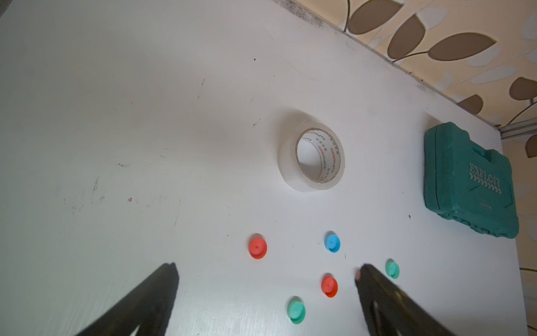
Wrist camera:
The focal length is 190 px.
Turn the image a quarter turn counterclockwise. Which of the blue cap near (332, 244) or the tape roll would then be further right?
the blue cap

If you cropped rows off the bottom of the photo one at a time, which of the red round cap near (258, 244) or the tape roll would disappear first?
the red round cap

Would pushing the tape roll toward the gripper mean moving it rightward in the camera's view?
no

